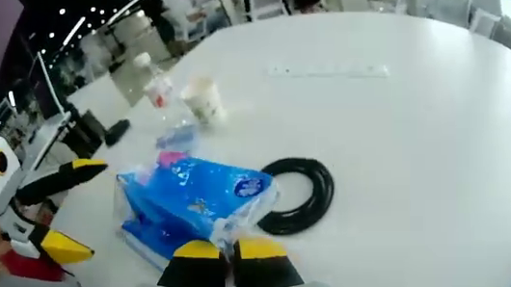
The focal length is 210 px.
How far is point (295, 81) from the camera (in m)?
0.40
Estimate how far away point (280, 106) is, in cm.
36.0
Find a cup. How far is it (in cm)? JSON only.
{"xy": [200, 95], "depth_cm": 33.4}
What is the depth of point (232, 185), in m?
0.13
